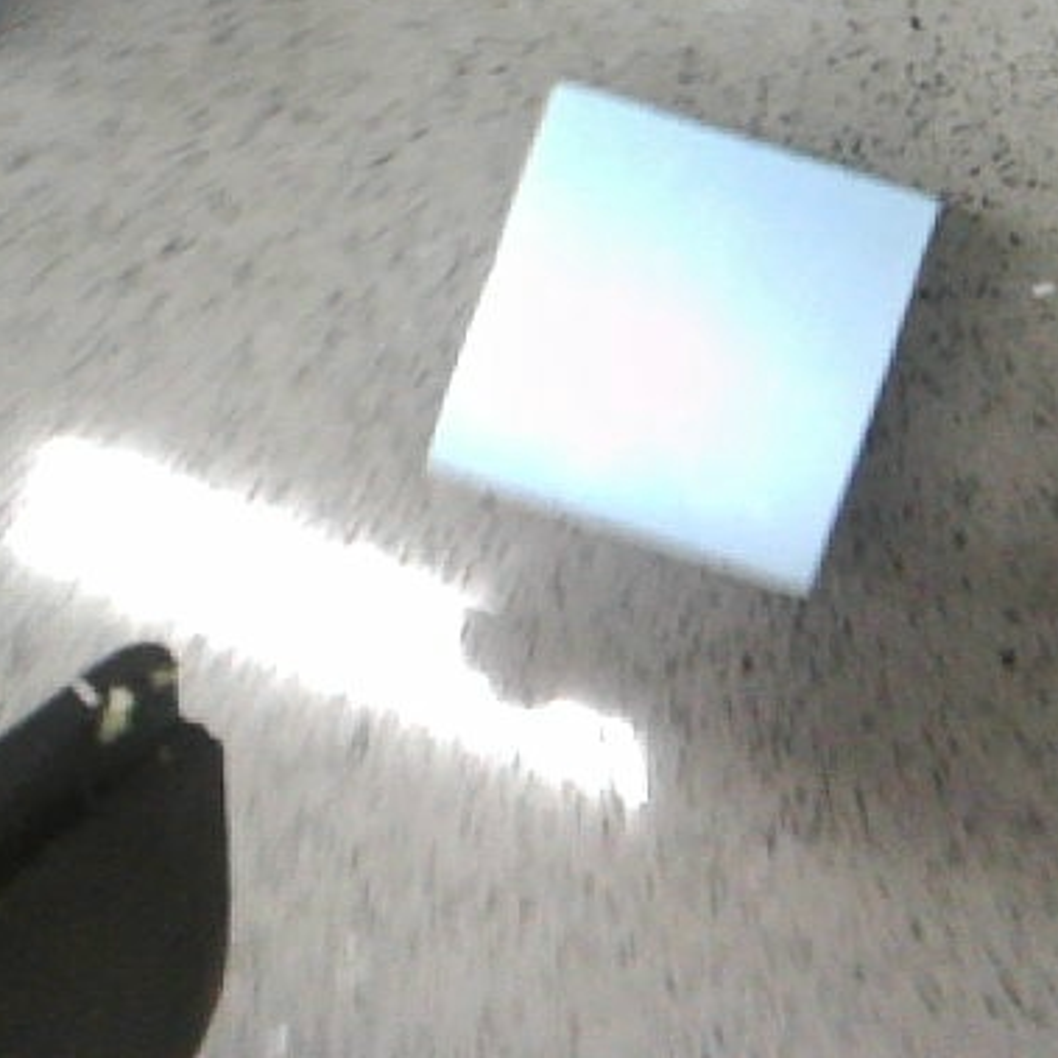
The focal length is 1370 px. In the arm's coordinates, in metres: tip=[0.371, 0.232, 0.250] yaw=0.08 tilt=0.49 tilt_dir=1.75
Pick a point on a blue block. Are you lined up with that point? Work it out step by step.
Blue block: at (676, 347)
Going straight down, the gripper lands at: (717, 625)
Gap right in the image ≈ -0.003 m
Gap up in the image ≈ 0.042 m
Image right, in the arm's axes = (cos(yaw), sin(yaw)) = (cos(0.08), sin(0.08)) = (0.997, 0.080)
Image up, in the arm's axes = (-sin(yaw), cos(yaw)) = (-0.080, 0.997)
Move = gap right × image right + gap up × image up = -0.003 × (0.997, 0.080) + 0.042 × (-0.080, 0.997) = (-0.006, 0.042) m
New position = tip + move = (0.371, 0.232) + (-0.006, 0.042) = (0.365, 0.274) m
Length of the move = √((-0.006)² + 0.042²) = 0.042 m
Lined up (within 0.02 m)? 0.042 ≥ 0.02, so no
